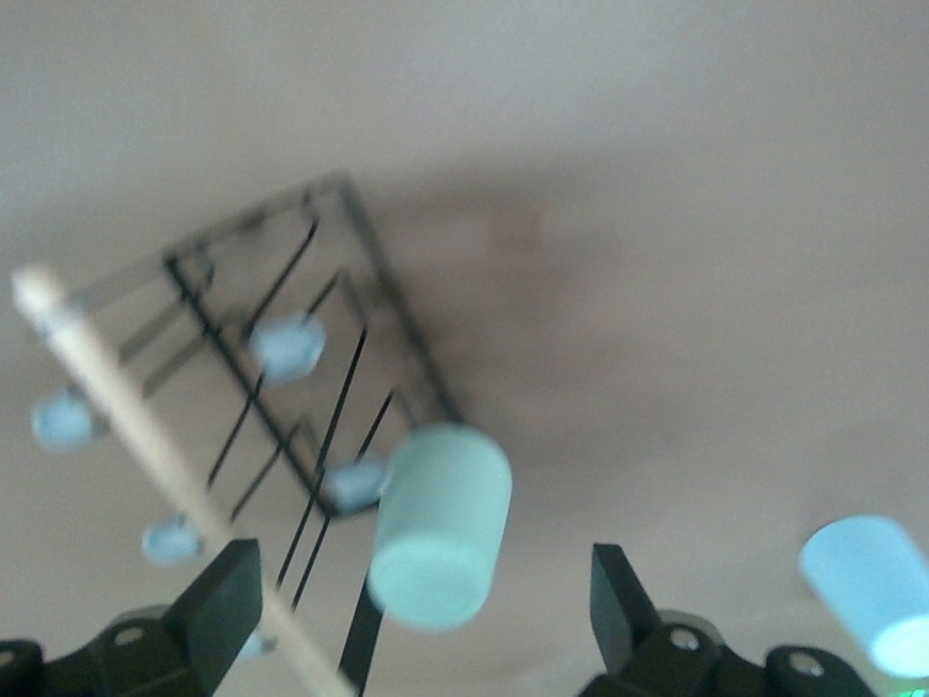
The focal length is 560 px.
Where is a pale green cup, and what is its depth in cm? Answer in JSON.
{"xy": [440, 526], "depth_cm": 26.2}
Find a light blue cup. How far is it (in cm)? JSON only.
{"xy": [876, 588], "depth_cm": 36.8}
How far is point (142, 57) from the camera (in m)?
0.313
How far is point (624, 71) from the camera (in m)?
0.302
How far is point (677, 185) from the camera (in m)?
0.325
